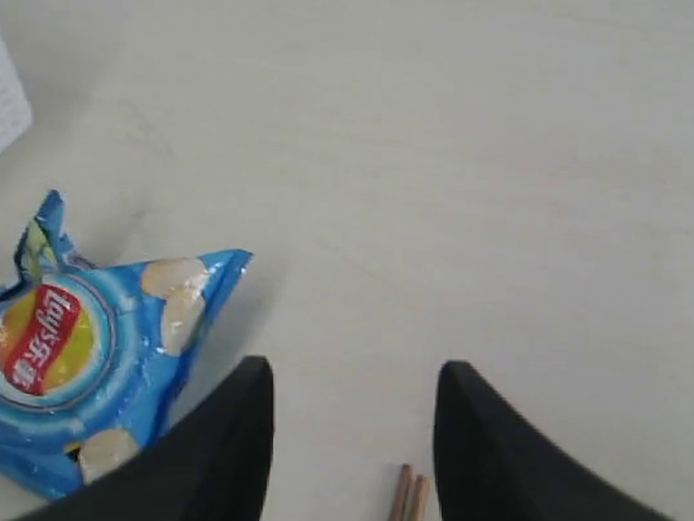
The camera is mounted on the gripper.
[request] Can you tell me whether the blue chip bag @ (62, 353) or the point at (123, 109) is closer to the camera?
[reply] the blue chip bag @ (62, 353)
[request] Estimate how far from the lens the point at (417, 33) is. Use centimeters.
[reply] It's 43.5 cm away.
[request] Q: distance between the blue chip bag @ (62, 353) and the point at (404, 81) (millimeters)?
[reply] Somewhere around 267 mm.
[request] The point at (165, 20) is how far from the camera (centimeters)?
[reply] I'd estimate 42.1 cm.
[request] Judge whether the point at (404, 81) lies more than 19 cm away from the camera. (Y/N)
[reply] Y.
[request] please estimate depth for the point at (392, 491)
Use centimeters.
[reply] It's about 28.7 cm away.
